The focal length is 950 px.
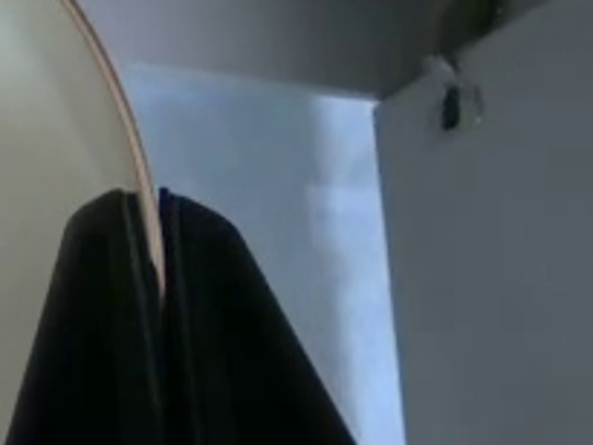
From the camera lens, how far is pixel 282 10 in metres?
0.647

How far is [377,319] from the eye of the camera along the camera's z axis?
76.4 cm

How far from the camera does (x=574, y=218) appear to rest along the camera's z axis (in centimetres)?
45.7

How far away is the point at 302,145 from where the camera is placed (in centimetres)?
76.5

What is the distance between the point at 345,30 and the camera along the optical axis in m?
0.657

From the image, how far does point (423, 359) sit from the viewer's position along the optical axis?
609 mm

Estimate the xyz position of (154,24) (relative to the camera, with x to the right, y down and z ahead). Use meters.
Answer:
(-0.095, -0.131, 0.625)

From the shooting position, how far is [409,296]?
0.628 m

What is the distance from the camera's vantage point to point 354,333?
76.1cm

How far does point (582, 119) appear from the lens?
44.9 centimetres

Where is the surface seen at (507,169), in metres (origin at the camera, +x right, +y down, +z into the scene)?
(0.101, -0.026, 0.510)

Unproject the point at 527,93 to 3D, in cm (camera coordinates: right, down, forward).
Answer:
(10.7, -6.2, 49.1)
